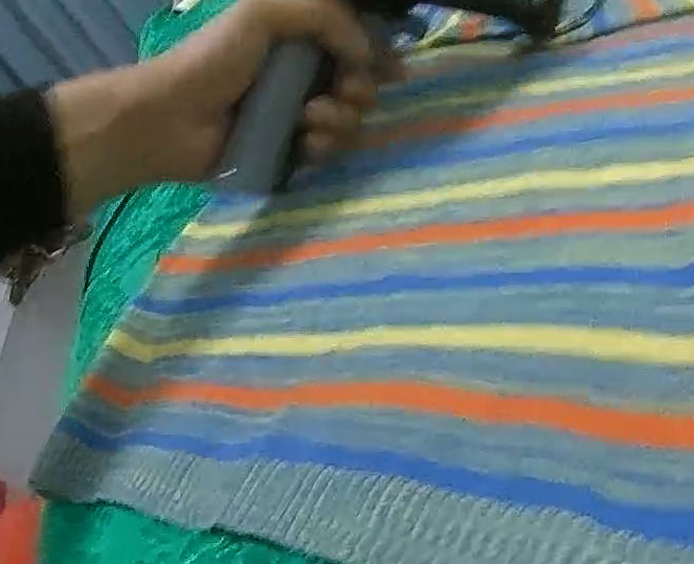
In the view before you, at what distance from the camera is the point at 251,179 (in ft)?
0.933

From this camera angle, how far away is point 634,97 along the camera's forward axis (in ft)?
0.794

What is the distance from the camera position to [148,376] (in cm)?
28.4

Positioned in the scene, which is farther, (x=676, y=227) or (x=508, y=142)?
(x=508, y=142)

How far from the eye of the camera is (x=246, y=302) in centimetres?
28.1

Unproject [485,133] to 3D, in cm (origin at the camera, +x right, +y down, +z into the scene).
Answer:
(5.8, -6.8, 27.8)

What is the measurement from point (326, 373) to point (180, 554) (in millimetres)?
80

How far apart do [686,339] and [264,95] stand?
20.7 centimetres

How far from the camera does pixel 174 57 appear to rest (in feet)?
0.877

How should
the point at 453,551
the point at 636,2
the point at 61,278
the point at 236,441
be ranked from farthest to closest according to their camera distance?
the point at 61,278, the point at 636,2, the point at 236,441, the point at 453,551

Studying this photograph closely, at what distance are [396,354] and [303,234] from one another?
4.16 inches

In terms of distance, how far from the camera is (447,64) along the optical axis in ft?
1.166

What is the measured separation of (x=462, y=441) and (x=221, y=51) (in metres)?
0.200

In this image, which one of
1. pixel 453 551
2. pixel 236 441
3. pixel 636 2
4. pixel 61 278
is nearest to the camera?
pixel 453 551

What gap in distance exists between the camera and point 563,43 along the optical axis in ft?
1.020

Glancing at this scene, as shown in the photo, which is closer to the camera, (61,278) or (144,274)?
(144,274)

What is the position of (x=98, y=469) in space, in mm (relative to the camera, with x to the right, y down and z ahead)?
(-109, 72, 251)

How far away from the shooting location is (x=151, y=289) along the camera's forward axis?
1.112ft

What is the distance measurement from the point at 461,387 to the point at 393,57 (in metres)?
0.191

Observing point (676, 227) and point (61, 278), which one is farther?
point (61, 278)

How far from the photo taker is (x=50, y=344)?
1.777 m

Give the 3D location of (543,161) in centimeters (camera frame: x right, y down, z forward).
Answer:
(7.4, -4.9, 24.1)

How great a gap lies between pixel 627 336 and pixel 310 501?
10.3 cm
